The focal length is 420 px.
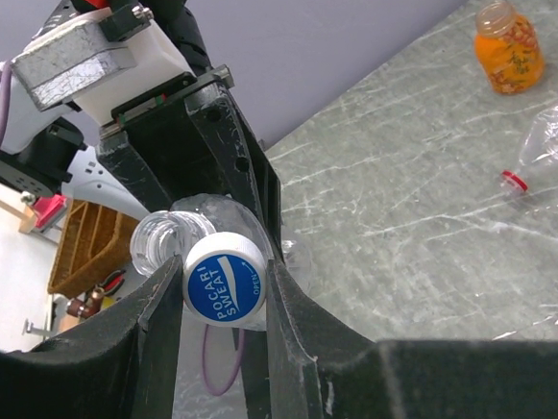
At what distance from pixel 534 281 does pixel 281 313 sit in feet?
1.430

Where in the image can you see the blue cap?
(223, 279)

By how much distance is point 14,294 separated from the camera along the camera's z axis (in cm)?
277.5

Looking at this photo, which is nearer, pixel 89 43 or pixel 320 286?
pixel 89 43

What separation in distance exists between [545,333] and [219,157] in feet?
1.220

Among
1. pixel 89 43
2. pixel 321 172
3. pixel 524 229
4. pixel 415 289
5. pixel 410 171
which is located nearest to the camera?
pixel 89 43

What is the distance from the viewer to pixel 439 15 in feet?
2.455

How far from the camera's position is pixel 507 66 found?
532 mm

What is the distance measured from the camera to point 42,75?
6.46 inches

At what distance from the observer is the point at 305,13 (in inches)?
27.41

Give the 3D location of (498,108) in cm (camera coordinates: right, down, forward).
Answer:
(28.6, -13.3, 57.3)

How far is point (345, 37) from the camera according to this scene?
2.427 feet

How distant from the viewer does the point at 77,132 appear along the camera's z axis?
51.4 centimetres

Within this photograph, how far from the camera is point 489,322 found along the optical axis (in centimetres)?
44.8

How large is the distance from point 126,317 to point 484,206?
50.9cm

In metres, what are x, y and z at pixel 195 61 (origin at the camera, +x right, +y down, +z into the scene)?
(-0.054, -0.094, 0.262)

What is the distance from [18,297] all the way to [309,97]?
2869mm
